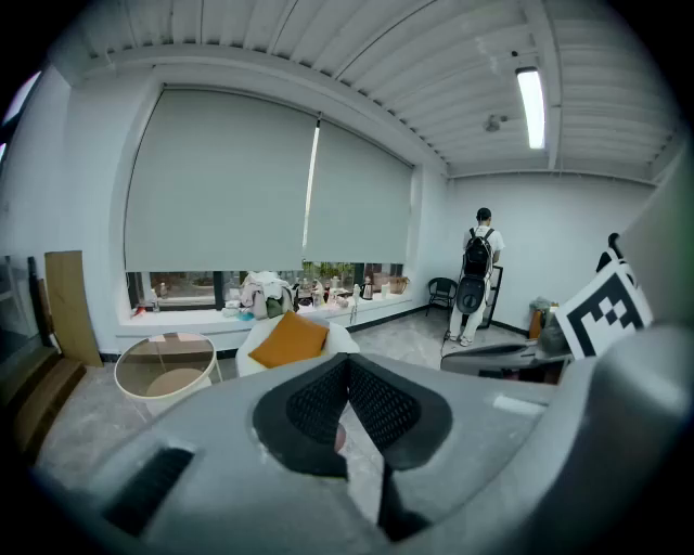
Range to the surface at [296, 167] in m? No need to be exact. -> 1.5 m
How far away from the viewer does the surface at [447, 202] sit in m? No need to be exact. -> 3.0 m
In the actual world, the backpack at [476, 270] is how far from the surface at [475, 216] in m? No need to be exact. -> 1.8 m
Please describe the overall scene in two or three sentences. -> The photo shows a white-walled room with a corrugated ceiling, seen through a wide-angle lens above a grey gripper with black fingers. Large windows with lowered blinds stand above a sill crowded with assorted items, and seating and a round table are placed nearby. In the background, a person faces away from the camera near the far wall.
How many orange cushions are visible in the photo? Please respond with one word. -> One
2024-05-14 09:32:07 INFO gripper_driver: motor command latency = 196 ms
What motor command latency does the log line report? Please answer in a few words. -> 196 ms
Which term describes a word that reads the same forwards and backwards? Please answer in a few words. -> A palindrome
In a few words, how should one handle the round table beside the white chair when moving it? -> Lift it upright by its frame.
